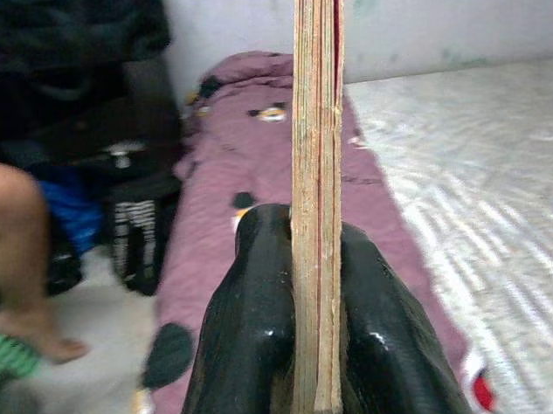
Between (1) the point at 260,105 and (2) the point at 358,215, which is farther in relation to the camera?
(1) the point at 260,105

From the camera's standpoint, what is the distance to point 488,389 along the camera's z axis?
375 mm

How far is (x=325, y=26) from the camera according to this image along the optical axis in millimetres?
80

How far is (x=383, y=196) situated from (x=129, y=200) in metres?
0.68

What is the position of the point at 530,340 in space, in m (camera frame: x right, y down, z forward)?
(0.319, 0.167, 0.442)

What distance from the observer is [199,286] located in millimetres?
556

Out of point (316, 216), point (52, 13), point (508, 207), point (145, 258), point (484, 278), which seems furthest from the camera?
point (145, 258)

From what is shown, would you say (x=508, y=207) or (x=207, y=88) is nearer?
(x=508, y=207)

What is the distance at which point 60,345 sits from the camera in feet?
2.98

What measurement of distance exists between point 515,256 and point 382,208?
0.22 meters

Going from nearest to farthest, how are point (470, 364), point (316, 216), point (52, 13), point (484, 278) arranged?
point (316, 216), point (470, 364), point (484, 278), point (52, 13)

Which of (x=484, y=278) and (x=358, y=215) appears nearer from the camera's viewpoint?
(x=484, y=278)

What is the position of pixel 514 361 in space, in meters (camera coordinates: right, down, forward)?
(0.286, 0.186, 0.424)

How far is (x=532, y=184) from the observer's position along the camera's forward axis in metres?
0.69

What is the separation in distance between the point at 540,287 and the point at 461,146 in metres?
0.42

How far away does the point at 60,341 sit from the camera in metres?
0.91

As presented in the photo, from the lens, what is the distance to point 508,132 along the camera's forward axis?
85.6 cm

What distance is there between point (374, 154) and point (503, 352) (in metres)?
0.52

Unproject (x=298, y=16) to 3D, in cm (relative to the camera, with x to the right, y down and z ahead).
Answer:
(0.6, -4.9, 9.0)

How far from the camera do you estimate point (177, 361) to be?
45.8 cm

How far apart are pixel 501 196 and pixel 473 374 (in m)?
0.41

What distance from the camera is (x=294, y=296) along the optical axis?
0.07 meters

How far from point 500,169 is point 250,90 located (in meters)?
0.76
